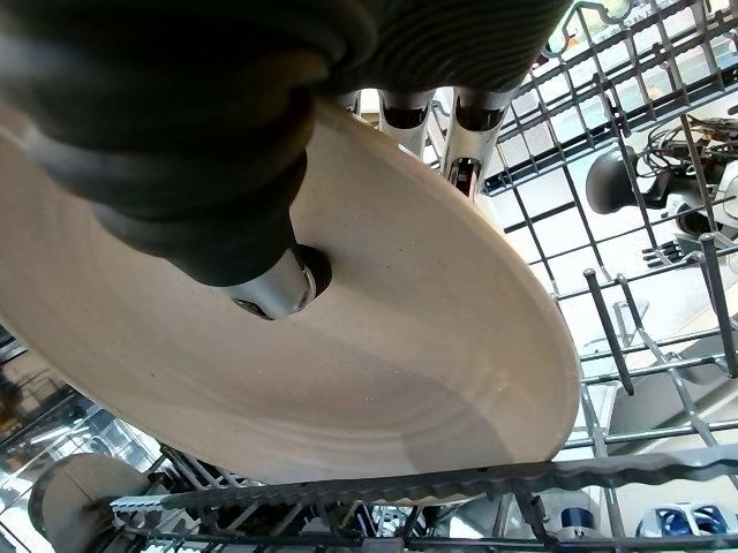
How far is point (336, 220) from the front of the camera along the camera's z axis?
94 millimetres

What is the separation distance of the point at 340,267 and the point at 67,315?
13.8cm

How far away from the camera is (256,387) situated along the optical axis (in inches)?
7.15

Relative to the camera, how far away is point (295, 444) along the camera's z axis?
0.195 meters

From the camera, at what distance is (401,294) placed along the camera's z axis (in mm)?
110

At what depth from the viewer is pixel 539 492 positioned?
12.2 centimetres

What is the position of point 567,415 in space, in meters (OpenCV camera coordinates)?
(0.064, 0.036, 0.108)

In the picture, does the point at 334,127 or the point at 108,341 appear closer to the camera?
the point at 334,127

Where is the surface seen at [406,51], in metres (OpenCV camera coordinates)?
(0.009, -0.040, 0.060)

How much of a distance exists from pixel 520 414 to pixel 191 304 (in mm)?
132

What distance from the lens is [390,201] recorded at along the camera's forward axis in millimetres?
84

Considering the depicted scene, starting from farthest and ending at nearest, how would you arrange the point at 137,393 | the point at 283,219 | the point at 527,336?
the point at 137,393 > the point at 527,336 > the point at 283,219

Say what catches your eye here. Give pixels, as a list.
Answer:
- plate [381,358]
- dishwasher rack [647,347]

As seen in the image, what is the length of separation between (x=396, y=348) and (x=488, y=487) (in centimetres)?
5.9

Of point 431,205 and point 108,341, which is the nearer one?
point 431,205

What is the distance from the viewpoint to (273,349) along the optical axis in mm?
158

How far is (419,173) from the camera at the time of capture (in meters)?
0.077

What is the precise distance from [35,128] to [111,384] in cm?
17.9
